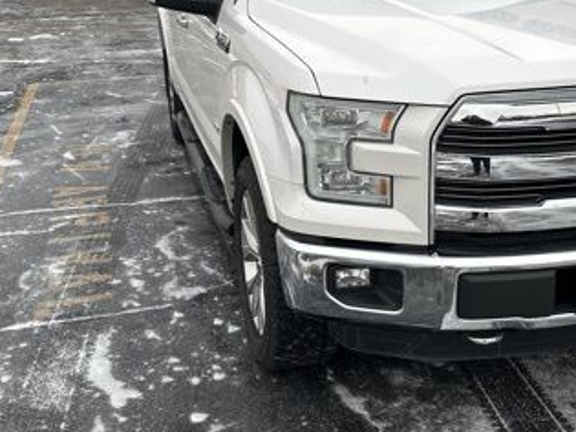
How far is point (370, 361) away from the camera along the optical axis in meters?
3.43

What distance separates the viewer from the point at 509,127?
2.35m

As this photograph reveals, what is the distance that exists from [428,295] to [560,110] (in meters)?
0.69

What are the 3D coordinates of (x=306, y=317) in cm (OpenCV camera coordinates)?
(7, 37, 296)

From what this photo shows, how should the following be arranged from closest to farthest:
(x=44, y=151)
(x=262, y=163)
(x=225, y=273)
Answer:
(x=262, y=163) < (x=225, y=273) < (x=44, y=151)

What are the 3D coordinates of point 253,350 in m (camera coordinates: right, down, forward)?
(-0.13, 0.55, 3.40)

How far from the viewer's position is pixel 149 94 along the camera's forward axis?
931cm

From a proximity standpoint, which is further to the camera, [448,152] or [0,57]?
[0,57]

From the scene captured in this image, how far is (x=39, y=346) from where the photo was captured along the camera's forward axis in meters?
3.75

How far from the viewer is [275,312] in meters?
2.98

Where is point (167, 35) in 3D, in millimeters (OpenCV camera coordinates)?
(-935, -1418, 6457)

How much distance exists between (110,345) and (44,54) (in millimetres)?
10113

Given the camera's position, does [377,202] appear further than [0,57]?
No

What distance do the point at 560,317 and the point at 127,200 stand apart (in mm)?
3739

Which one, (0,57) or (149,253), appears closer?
(149,253)

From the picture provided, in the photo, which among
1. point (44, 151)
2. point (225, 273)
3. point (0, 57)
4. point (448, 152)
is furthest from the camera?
point (0, 57)

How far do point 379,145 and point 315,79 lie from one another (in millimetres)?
292

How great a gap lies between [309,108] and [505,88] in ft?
2.04

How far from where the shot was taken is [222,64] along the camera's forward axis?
363 centimetres

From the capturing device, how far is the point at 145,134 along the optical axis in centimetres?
743

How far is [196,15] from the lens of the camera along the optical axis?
4.25 metres

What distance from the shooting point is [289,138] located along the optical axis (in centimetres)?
262

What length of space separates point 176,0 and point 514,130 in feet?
6.66
